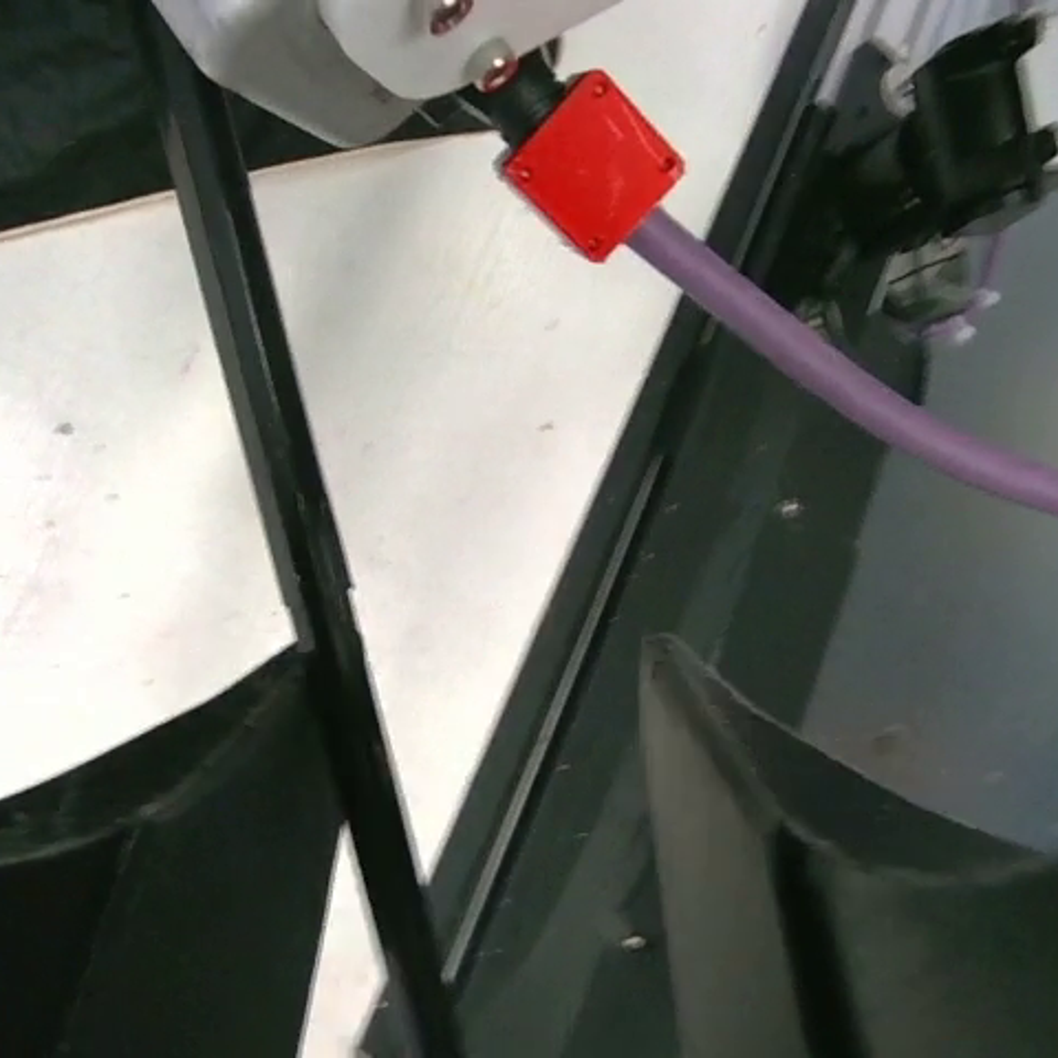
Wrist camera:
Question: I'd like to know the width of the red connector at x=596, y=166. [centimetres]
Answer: ~1.7 centimetres

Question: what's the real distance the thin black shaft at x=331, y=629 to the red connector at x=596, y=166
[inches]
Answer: ~2.7 inches

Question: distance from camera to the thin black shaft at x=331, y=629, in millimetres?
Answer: ~122 millimetres

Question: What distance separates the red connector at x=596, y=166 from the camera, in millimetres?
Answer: ~120 millimetres

